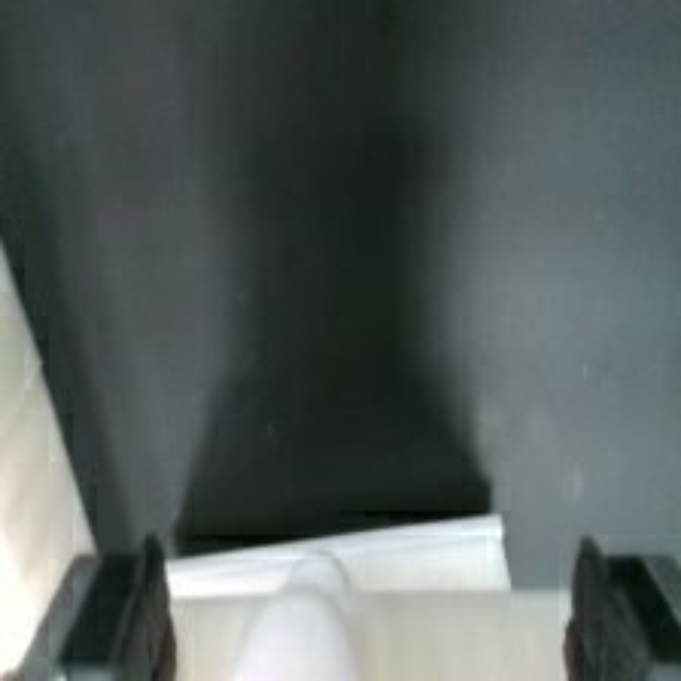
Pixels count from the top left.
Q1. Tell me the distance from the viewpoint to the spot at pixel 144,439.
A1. 15.5 centimetres

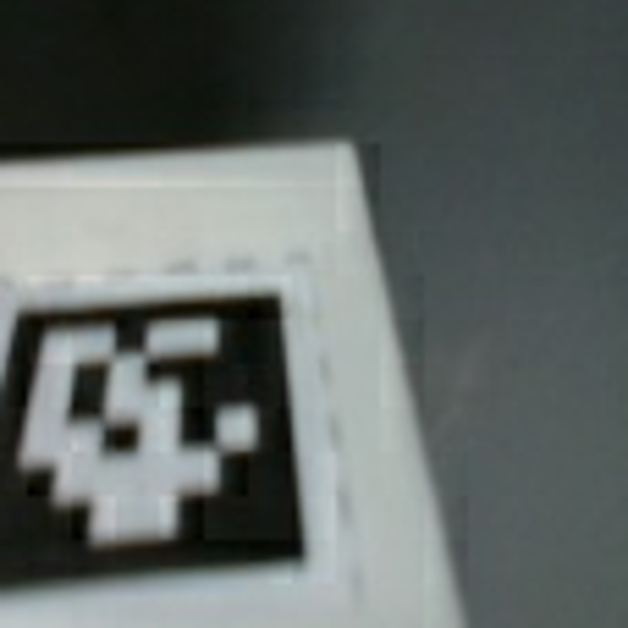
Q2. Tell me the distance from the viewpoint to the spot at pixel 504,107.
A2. 11.6 centimetres

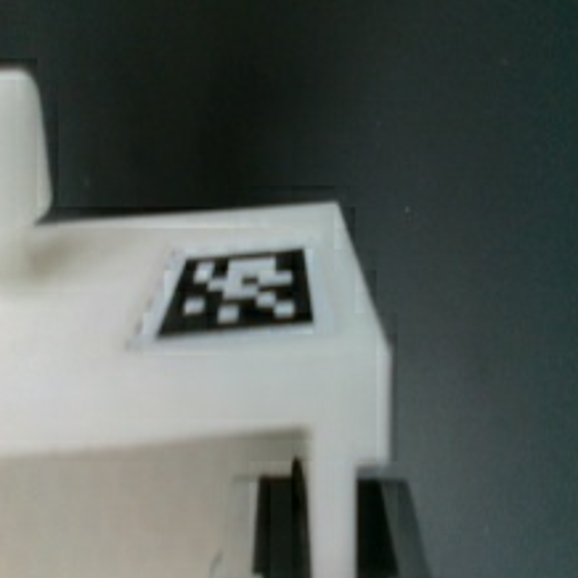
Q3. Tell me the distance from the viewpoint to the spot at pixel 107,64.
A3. 12.8 centimetres

